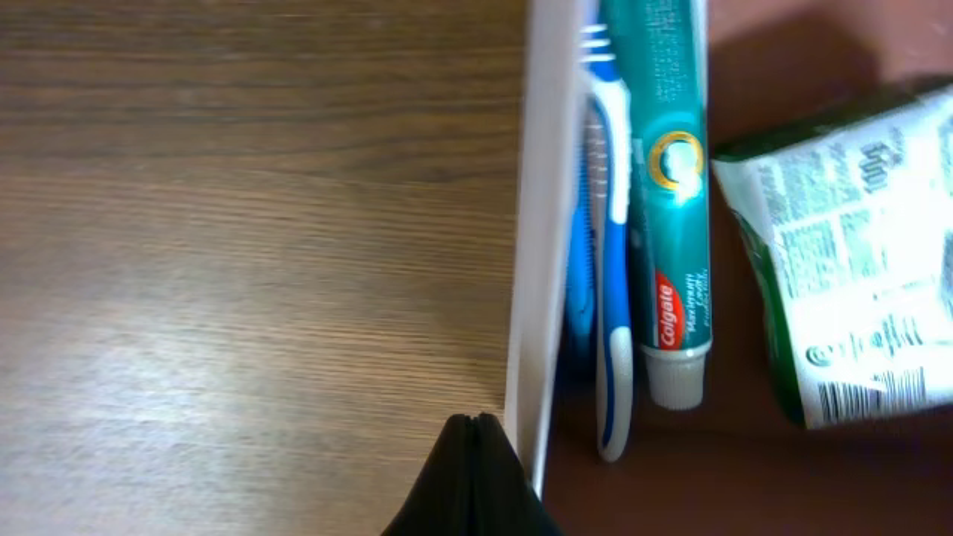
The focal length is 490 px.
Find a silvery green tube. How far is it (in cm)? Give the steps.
Position in the image: (657, 27)
Edge pixels: (630, 205), (707, 203)
Apparent size = sqrt((707 - 630)^2 + (205 - 203)^2) = 77 px
Physical size: about 2.1 cm
Depth = focal length * physical size / apparent size = 490 * 2.1 / 77 = 13.4 cm
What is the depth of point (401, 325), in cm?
17.2
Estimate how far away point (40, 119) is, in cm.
15.6
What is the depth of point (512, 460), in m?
0.073
